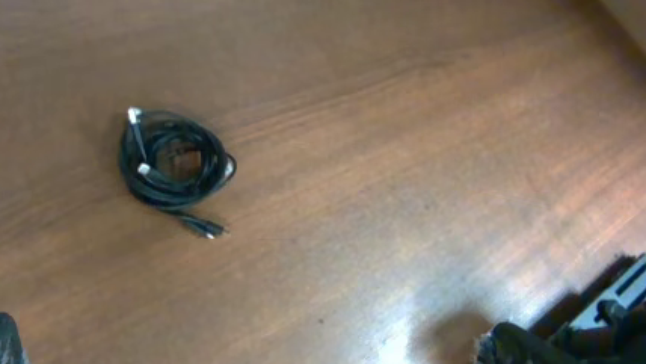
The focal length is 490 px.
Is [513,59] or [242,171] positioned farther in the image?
[513,59]

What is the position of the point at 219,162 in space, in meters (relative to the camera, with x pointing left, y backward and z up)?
(0.098, -0.453, 0.018)

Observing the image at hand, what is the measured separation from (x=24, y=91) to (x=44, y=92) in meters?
0.017

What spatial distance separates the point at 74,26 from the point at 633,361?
589mm

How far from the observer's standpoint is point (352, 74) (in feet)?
1.951

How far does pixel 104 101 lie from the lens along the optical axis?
448 mm

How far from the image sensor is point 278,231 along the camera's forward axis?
472 mm

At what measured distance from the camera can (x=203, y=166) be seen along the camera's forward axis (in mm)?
450

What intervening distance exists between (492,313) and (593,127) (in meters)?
0.363

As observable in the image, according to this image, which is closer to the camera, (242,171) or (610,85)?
(242,171)

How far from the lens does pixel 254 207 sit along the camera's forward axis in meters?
0.471

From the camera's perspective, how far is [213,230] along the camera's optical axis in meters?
0.442

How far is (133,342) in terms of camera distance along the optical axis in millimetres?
380

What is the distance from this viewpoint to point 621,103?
79.9 centimetres

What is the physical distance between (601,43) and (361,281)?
63.6cm

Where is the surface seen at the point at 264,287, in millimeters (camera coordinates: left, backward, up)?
(54, -444, -96)

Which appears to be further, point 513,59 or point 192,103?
point 513,59

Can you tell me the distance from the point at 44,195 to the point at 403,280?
0.349 meters

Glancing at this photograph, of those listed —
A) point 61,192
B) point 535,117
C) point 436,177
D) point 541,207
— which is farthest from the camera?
point 535,117

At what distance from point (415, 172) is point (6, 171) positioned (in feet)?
1.366

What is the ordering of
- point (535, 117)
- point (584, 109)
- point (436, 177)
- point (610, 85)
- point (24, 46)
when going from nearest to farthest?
point (24, 46) → point (436, 177) → point (535, 117) → point (584, 109) → point (610, 85)

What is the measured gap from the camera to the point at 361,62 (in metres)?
0.609

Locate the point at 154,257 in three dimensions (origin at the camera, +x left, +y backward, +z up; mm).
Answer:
(146, -412, -66)
